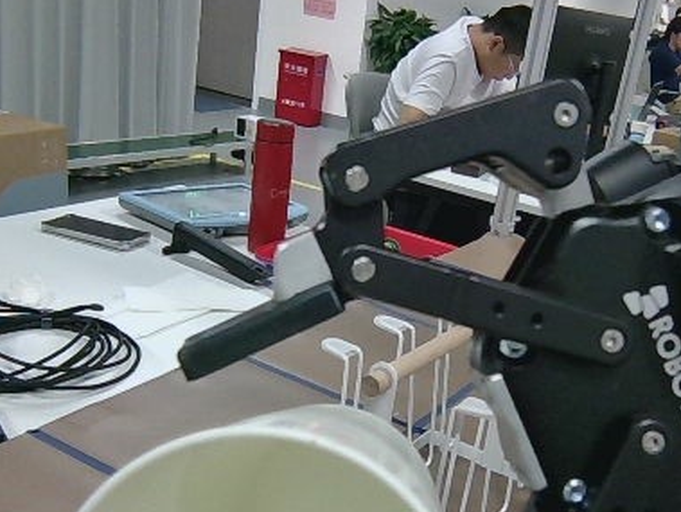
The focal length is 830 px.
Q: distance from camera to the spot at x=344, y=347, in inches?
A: Close to 22.3 in.
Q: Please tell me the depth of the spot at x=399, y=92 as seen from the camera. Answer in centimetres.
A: Around 281.8 cm.
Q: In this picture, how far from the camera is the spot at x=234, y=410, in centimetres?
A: About 78.7 cm from the camera.
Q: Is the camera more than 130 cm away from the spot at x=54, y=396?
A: Nope
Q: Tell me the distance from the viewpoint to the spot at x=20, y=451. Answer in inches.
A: Somewhere near 27.0 in.
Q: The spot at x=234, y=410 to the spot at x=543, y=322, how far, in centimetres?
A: Close to 64.2 cm.
